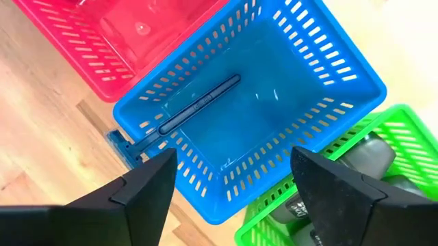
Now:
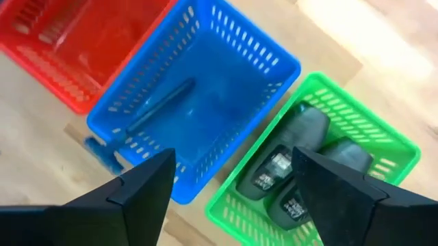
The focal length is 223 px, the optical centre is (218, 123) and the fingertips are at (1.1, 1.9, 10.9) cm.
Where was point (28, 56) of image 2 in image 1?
[45, 12]
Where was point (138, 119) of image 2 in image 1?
[174, 117]
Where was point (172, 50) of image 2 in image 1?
[224, 37]
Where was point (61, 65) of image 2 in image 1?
[85, 32]
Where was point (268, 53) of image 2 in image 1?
[346, 66]
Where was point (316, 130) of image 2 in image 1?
[377, 165]
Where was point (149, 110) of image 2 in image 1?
[188, 108]
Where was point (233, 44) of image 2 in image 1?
[295, 43]
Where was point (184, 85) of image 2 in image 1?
[230, 82]
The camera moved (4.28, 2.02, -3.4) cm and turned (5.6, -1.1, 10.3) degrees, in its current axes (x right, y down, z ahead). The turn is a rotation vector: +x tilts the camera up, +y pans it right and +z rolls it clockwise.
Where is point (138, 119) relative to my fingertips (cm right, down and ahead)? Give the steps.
Same point in image 1: (174, 117)
Lens distortion: small
With the camera's turn undone = (174, 117) rotated by (-5.6, 1.1, -10.3) degrees = (180, 146)
Disparity in x = 180 - 138 = 42 px
Pixels from centre = 180 - 218 = -38 px
Depth = (focal length × move right - pixels from centre × move ahead) / disparity = (223 × 4.28 - (-38) × (-3.4)) / 42 = (954.44 - 129.2) / 42 = 825.24 / 42 = 19.6 cm
Right of the camera = (x - centre x) × depth / focal length = (138 - 218) × 19.6 / 223 = -7.0 cm
Down from the camera = (y - centre y) × depth / focal length = (119 - 123) × 19.6 / 223 = -0.4 cm
From the fingertips = (right, down, depth) - fingertips = (-7.0, -0.4, 19.6) - (1.1, 1.9, 10.9) = (-8.1, -2.3, 8.7) cm
Between the fingers? no
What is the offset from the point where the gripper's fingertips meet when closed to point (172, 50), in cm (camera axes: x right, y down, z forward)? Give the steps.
Same point in image 1: (224, 37)
Lens distortion: small
With the camera's turn undone = (224, 37) rotated by (-5.6, 1.1, -10.3) degrees = (215, 61)
Disparity in x = 215 - 172 = 43 px
Pixels from centre = 215 - 218 = -3 px
Depth = (focal length × move right - pixels from centre × move ahead) / disparity = (223 × 4.28 - (-3) × (-3.4)) / 43 = (954.44 - 10.2) / 43 = 944.24 / 43 = 22.0 cm
Right of the camera = (x - centre x) × depth / focal length = (172 - 218) × 22.0 / 223 = -4.5 cm
Down from the camera = (y - centre y) × depth / focal length = (50 - 123) × 22.0 / 223 = -7.2 cm
From the fingertips = (right, down, depth) - fingertips = (-4.5, -7.2, 22.0) - (1.1, 1.9, 10.9) = (-5.6, -9.1, 11.1) cm
Between the fingers? no
